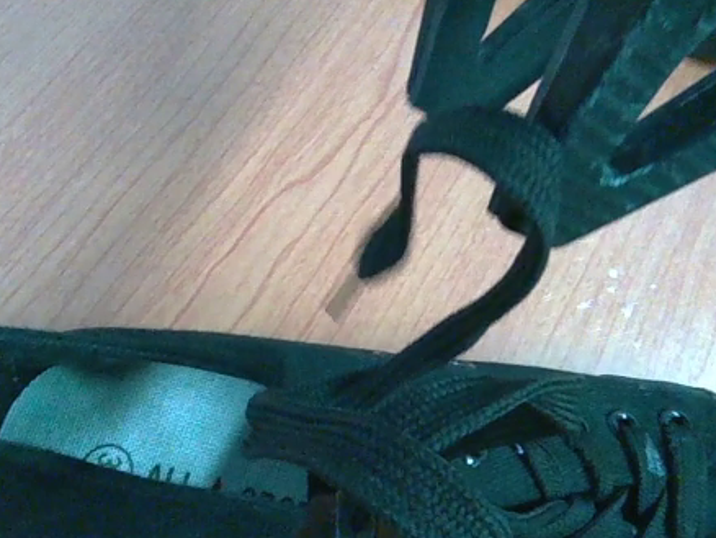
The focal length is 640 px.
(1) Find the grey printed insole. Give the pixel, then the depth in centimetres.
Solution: x=146, y=417, 17 centimeters
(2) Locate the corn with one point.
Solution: This photo doesn't show any corn.
